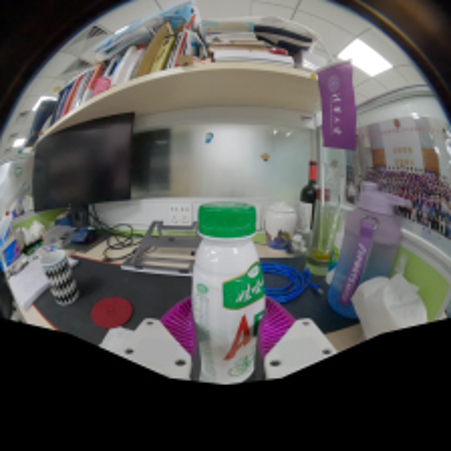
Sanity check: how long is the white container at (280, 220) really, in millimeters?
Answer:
About 132 mm
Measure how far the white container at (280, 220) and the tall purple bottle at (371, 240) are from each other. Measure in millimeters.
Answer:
About 308 mm
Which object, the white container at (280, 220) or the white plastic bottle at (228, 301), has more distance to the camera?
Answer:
The white container
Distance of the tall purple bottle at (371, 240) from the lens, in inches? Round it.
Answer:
About 7 in
